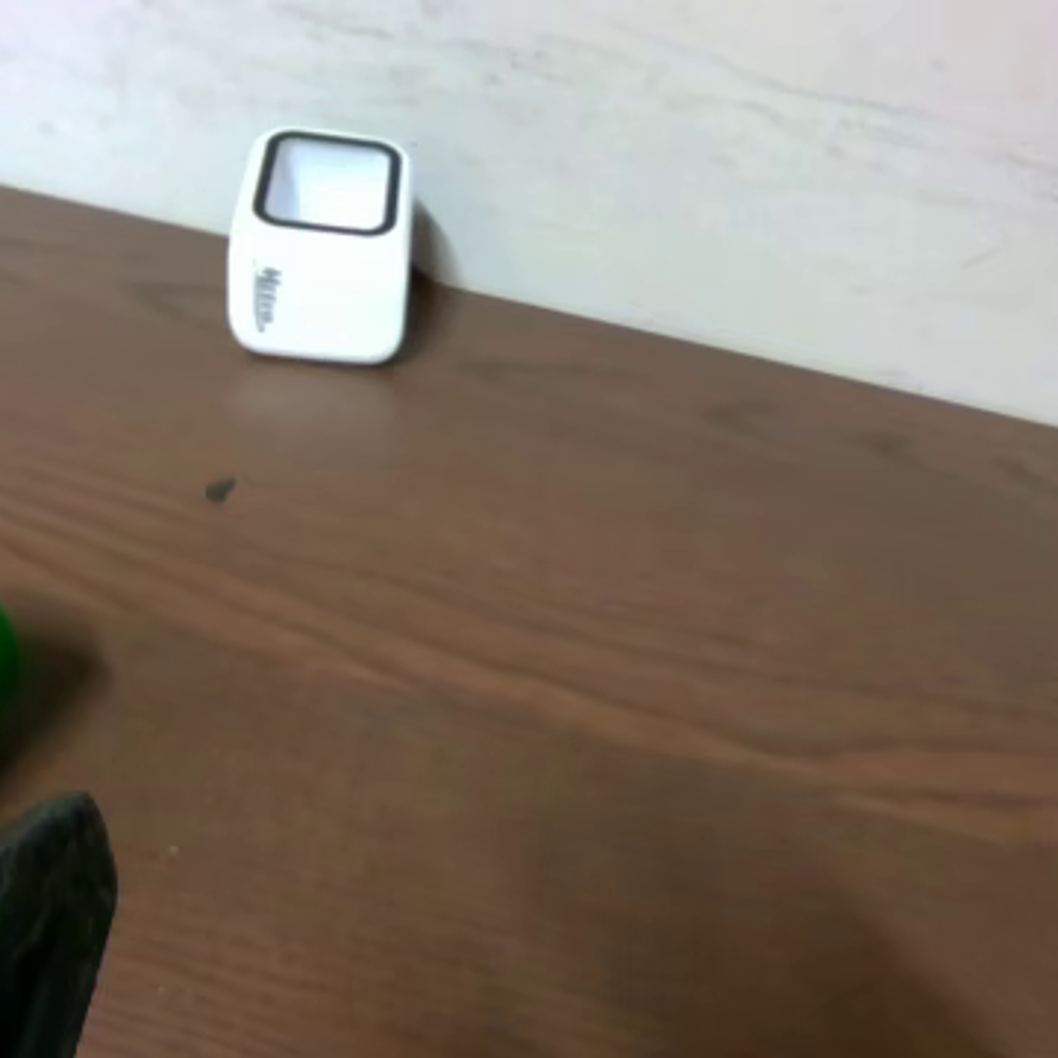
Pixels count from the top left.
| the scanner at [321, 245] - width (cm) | 8.9 |
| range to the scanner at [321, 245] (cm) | 47.0 |
